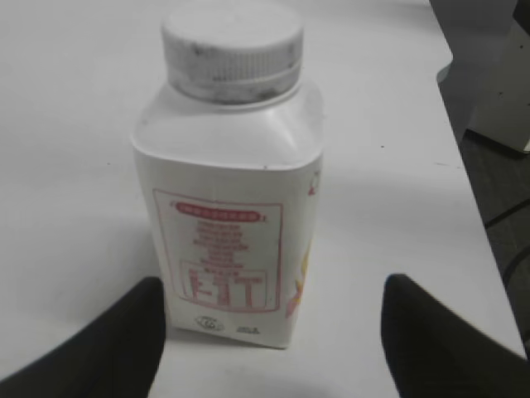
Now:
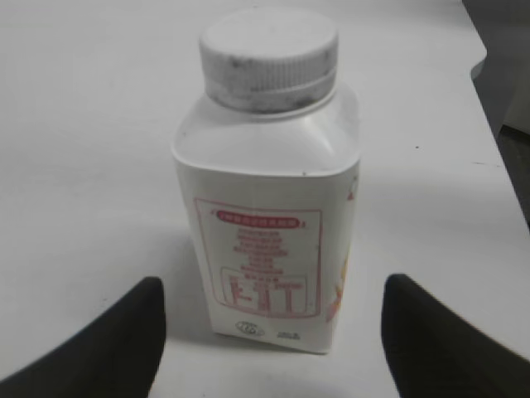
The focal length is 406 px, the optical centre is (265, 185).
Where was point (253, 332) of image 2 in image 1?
[213, 326]
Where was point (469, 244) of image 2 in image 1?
[428, 242]
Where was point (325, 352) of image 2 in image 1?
[285, 347]
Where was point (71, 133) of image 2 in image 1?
[30, 120]
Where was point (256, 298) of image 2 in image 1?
[216, 293]
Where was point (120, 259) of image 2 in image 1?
[77, 251]
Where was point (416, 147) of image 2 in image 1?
[382, 146]
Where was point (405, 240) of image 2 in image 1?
[367, 237]
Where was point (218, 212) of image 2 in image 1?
[177, 204]
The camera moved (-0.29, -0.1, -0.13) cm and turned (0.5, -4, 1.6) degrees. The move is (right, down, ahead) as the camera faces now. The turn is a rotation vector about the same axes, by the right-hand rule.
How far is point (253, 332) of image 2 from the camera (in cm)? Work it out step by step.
Match in image 1: (213, 326)
Lens distortion: small
Without the rotation = (213, 326) rotated by (-0.5, 4, -1.6) degrees = (245, 330)
Parallax in x = 245 − 253 = -8 px, too small to triangulate
Depth by eye ≈ 16.1 cm
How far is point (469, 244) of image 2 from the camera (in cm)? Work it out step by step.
Match in image 1: (428, 242)
Lens distortion: small
Without the rotation = (428, 242) rotated by (-0.5, 4, -1.6) degrees = (464, 242)
Parallax in x = 464 − 469 = -5 px, too small to triangulate
Depth by eye ≈ 20.6 cm
